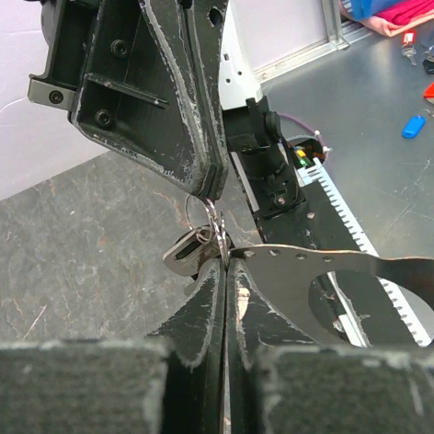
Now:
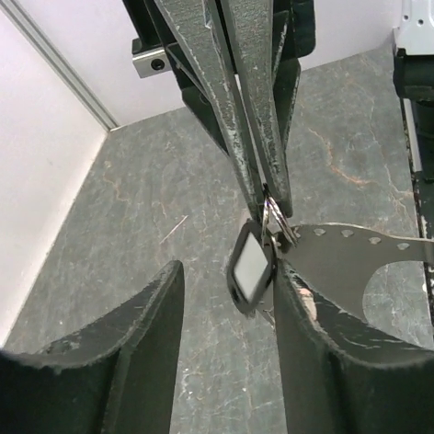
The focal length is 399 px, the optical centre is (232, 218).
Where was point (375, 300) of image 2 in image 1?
hidden
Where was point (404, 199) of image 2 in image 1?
[251, 238]
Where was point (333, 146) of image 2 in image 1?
[179, 203]
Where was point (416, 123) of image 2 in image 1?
[245, 170]
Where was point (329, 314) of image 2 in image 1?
on the gripper
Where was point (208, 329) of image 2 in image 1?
hidden
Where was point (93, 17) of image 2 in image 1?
out of view
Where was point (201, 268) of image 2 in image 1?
hidden
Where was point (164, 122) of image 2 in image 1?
out of view
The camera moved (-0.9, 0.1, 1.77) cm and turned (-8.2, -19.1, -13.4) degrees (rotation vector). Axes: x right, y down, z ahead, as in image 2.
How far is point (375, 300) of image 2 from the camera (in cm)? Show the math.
Same point in image 1: hidden, so can't triangulate
Depth by eye: about 46.9 cm
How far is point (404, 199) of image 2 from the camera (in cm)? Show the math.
Same point in image 1: (251, 238)
Lens distortion: small
Corrected for the turn = (251, 238) rotated by (8.2, 19.1, 13.4) degrees = (392, 201)
Shift in x = 392 - 404 = -12 px
Pixels from centre = 392 - 232 = 160 px
Depth = (focal length * move right - pixels from centre * move ahead) / shift = (399 * (-0.9) - 160 * 1.77) / (-12) = (-359.1 - 283.2) / (-12) = -642.3 / (-12) = 53.5 cm
